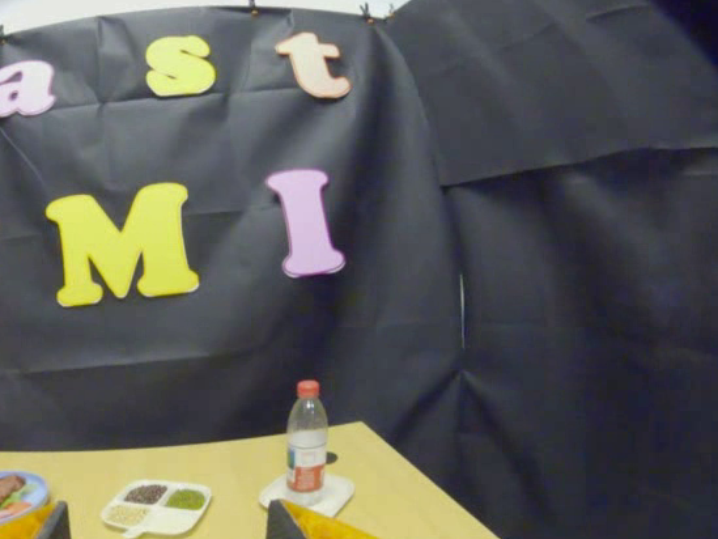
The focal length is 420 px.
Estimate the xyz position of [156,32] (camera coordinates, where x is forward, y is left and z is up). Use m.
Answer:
(1.000, 0.499, 0.874)

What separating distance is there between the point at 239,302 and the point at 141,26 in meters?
1.03

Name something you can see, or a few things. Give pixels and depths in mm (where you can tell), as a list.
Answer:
- white divided dish (156, 508): 484 mm
- water bottle (306, 442)

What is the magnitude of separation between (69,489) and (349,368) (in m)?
0.77

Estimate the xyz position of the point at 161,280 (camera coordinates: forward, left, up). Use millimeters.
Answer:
(947, 477, -26)

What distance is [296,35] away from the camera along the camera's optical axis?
1.17m

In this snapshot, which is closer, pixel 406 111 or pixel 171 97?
pixel 171 97

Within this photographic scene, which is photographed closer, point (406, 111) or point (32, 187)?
point (32, 187)

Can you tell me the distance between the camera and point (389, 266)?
3.782 ft

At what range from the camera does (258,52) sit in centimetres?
112.0

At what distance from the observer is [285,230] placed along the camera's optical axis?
3.517 ft

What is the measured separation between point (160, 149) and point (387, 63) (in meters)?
0.81

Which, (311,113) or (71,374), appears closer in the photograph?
(71,374)

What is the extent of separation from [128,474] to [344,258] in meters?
0.79

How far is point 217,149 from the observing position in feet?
3.41

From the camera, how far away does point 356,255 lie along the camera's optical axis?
1.14 metres

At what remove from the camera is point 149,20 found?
0.99 m

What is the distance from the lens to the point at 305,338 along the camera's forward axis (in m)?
1.07
